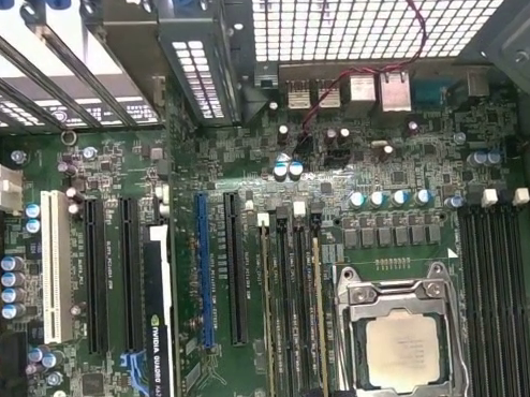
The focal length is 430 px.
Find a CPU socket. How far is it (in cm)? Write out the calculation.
Pixel: (399, 342)
Edge pixels: (336, 346), (460, 339)
Size in the image = sqrt((460 - 336)^2 + (346 - 339)^2) = 124 px
Actual size: about 7.6 cm
Depth = focal length * actual size / size in the image = 430 * 7.6 / 124 = 26.4 cm
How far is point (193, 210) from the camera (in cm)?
22.9
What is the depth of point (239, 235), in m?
0.254
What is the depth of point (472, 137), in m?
0.271
